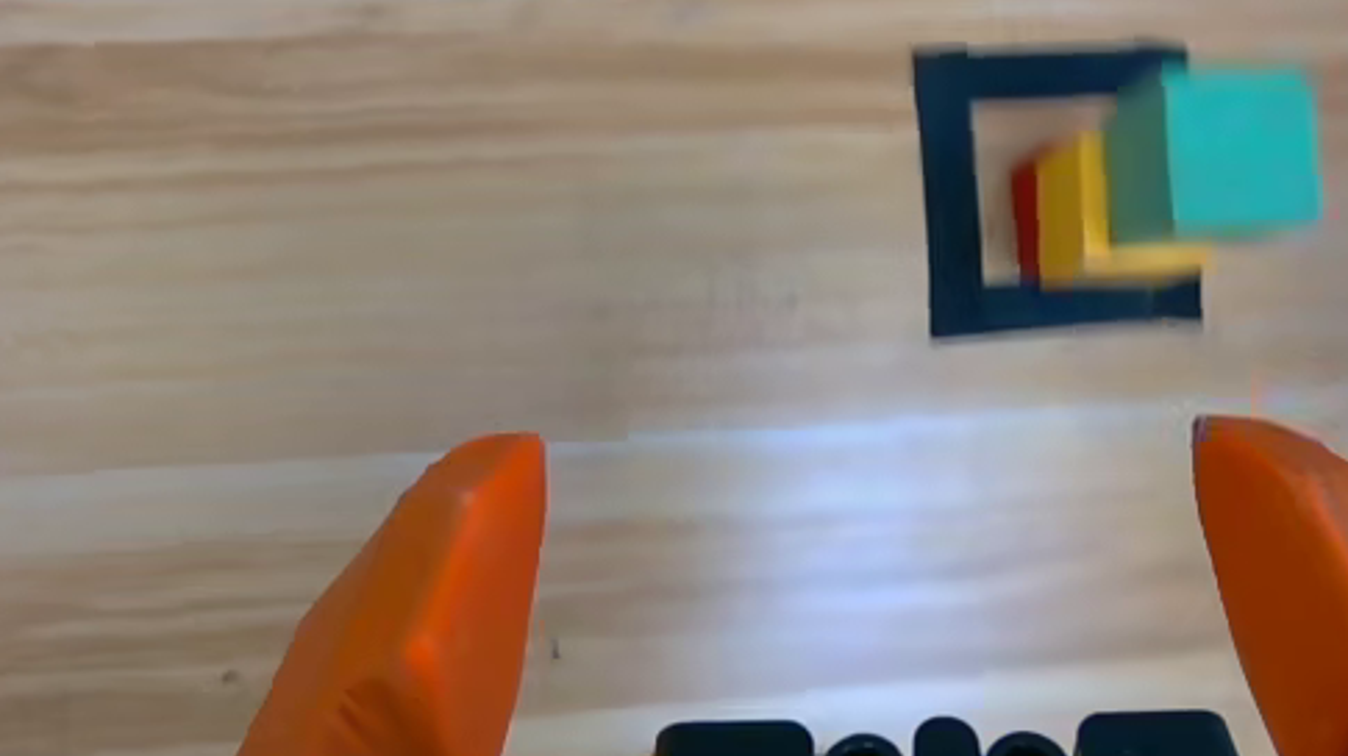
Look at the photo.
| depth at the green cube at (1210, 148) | 10.9 in. |
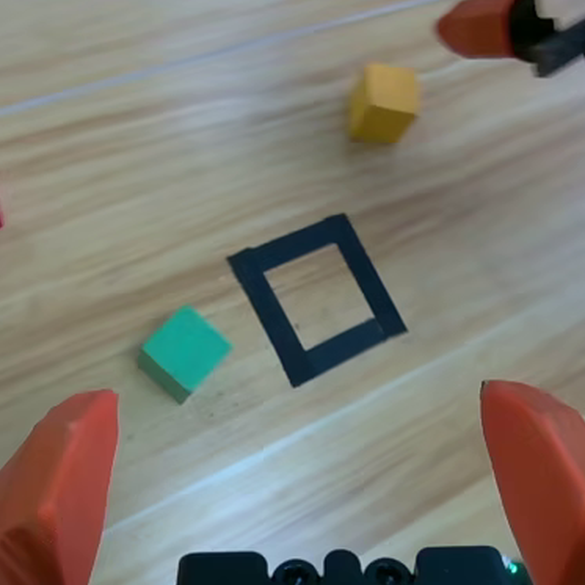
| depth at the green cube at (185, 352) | 14.4 in. |
